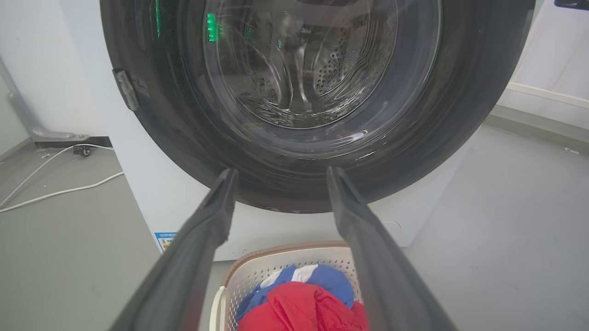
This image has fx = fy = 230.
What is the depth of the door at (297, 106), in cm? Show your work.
True size ≈ 47.5 cm
Endpoints: (127, 106), (493, 106)
Size in pixels = 493 - 127 = 366 px
Distance from the camera = focal length × true size / size in pixels = 230 × 47.5 / 366 = 29.8 cm
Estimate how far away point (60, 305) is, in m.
0.45
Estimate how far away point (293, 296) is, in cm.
37.2
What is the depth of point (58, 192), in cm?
72.4
